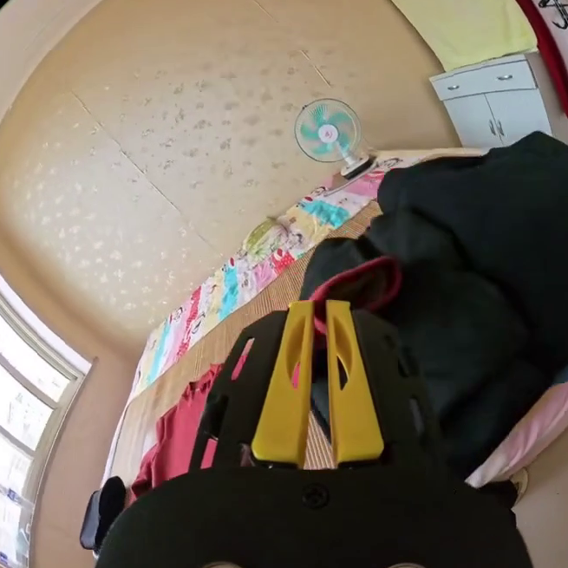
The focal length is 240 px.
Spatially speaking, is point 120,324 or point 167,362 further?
point 120,324

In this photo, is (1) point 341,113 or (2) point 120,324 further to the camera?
(2) point 120,324

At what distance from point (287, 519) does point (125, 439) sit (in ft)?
4.750

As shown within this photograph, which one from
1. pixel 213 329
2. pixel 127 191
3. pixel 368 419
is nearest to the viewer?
pixel 368 419

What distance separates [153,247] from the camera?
5.475ft

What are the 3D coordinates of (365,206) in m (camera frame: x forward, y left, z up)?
(0.977, -0.340, 0.334)

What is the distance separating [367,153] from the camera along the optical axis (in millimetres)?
1372

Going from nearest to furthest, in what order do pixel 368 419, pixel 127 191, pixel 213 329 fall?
pixel 368 419 < pixel 213 329 < pixel 127 191

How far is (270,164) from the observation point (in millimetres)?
1561

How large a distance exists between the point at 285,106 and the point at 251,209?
75.0 centimetres

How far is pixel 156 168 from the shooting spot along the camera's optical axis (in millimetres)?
1467

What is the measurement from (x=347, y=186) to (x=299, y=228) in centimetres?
38.1

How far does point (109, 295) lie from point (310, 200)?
1728 millimetres

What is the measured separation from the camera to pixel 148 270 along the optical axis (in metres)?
1.728

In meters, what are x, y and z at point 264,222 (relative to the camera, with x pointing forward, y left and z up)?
(1.556, 0.133, 0.395)

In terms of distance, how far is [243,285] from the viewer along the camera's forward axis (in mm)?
1261

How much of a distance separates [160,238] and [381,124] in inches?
70.31

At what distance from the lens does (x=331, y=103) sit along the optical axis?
1144 millimetres

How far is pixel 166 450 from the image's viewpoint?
673 mm

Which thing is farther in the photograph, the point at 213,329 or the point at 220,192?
the point at 220,192

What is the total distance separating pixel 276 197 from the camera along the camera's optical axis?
5.417 feet

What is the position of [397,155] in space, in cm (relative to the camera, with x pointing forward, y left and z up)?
(118.5, -61.7, 74.3)

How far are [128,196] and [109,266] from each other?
562mm
